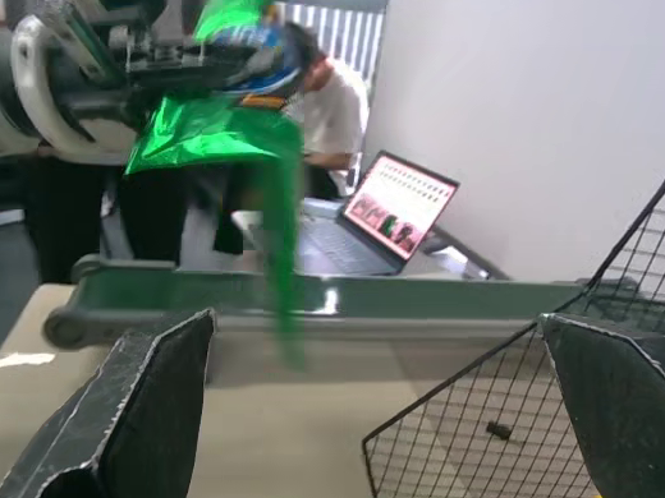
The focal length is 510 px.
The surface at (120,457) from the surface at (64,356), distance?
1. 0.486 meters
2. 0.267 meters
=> 1.
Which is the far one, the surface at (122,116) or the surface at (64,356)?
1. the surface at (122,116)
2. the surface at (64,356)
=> 2.
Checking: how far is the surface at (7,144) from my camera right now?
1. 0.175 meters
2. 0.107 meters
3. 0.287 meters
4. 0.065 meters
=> 3.
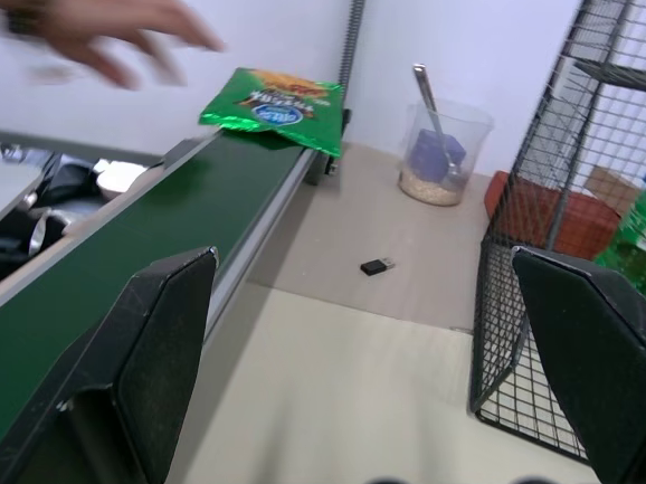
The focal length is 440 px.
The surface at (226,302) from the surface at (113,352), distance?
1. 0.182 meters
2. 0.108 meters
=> 1.
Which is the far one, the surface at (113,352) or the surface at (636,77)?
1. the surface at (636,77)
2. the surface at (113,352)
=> 1.
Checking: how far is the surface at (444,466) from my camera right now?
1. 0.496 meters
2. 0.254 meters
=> 2.
